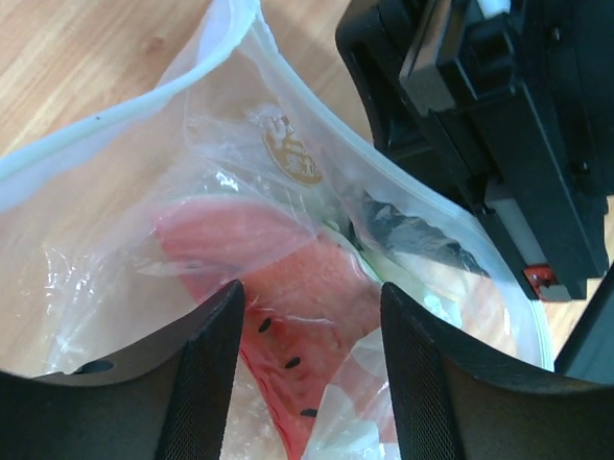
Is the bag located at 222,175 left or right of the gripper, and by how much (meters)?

Left by 0.040 m

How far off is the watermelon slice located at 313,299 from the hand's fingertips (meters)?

0.021 m

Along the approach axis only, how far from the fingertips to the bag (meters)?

0.056 m

